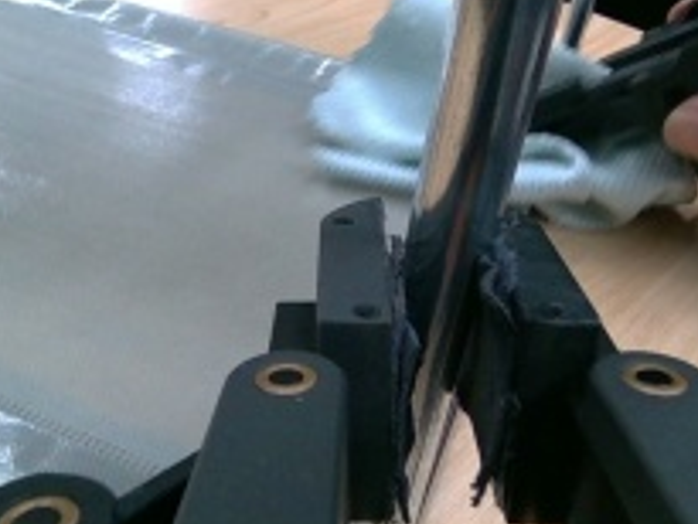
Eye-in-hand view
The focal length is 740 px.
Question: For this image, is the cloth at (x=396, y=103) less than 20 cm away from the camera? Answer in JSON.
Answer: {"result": false}

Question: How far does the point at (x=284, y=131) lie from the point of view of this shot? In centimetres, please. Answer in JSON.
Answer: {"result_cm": 32.1}

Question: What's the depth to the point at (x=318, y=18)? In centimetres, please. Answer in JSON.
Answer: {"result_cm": 43.4}

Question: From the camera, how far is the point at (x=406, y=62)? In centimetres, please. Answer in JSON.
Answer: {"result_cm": 29.8}

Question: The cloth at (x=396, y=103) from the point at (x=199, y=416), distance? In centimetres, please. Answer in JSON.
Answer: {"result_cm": 16.2}

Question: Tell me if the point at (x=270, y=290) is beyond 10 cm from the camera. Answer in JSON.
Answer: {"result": true}

